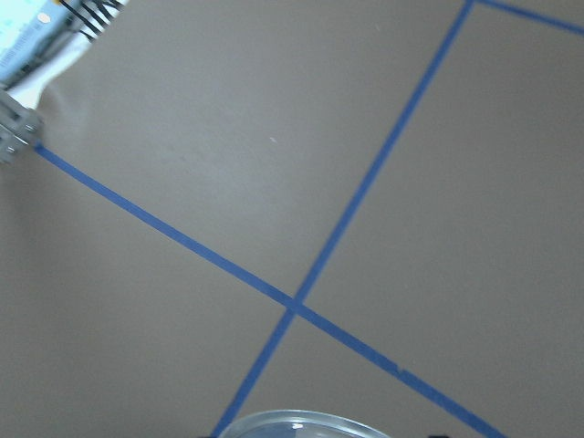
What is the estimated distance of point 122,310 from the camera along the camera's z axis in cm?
41.0

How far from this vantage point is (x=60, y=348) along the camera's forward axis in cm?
40.5

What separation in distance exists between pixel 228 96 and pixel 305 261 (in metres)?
0.218

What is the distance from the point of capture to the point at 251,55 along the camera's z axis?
0.503 metres

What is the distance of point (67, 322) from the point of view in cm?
41.4

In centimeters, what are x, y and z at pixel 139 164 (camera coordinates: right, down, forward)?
(-17.0, -6.2, 47.0)

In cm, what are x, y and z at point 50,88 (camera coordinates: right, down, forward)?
(-30.2, -16.6, 52.9)

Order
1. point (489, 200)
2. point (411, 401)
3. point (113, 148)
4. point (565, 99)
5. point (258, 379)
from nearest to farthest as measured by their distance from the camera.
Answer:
point (411, 401), point (258, 379), point (489, 200), point (565, 99), point (113, 148)

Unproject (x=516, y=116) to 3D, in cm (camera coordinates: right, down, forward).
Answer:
(22.4, -10.5, 42.3)

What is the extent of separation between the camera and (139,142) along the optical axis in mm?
481

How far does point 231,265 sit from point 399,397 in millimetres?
189

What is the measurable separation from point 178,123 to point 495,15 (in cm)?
37.6

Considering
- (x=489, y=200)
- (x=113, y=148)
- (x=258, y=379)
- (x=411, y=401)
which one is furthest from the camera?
(x=113, y=148)

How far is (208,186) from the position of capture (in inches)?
17.57

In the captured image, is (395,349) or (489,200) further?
(489,200)

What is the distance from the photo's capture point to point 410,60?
0.467m

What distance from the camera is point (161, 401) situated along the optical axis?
37.3 centimetres

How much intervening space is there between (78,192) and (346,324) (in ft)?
1.059

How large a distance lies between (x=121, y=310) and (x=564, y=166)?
0.442 metres

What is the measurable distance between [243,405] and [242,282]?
0.352 feet

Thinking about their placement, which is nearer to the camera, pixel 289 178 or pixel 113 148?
pixel 289 178

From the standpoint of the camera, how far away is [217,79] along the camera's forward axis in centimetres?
49.7

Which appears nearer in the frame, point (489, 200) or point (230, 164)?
point (489, 200)
